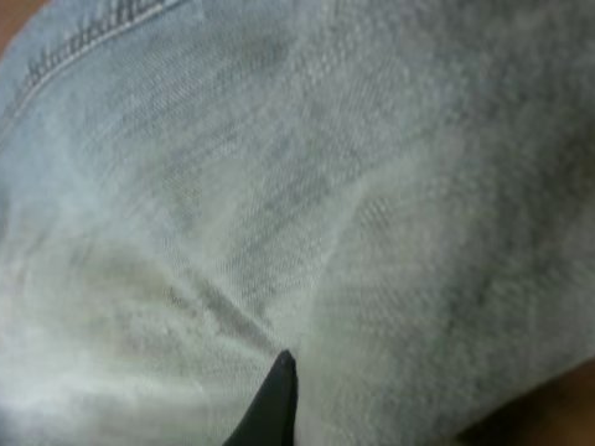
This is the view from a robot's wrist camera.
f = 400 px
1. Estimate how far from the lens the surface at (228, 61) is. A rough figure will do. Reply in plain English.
In camera coordinates, the surface at (228, 61) has a depth of 4 inches.
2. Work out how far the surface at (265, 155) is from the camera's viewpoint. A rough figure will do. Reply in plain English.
In camera coordinates, the surface at (265, 155) has a depth of 4 inches.
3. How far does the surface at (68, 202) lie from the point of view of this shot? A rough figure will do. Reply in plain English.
By my estimate, the surface at (68, 202) is 6 inches from the camera.
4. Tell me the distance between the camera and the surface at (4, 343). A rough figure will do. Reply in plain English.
By my estimate, the surface at (4, 343) is 8 inches from the camera.
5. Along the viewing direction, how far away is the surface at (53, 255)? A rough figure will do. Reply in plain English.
The camera sees the surface at (53, 255) at a depth of 7 inches.
